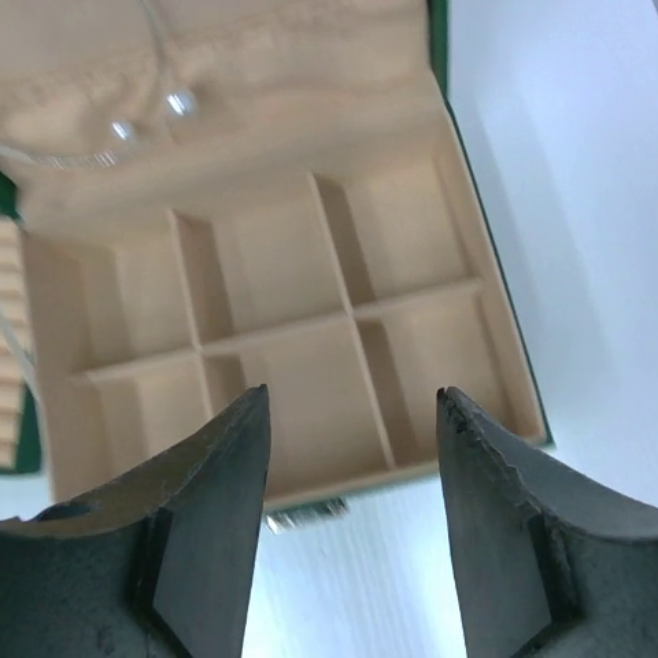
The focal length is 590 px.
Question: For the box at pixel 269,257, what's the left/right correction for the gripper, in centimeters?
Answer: Close to 4.9 cm to the left.

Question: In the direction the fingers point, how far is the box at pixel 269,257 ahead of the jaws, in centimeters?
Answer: I'd say 16.7 cm.

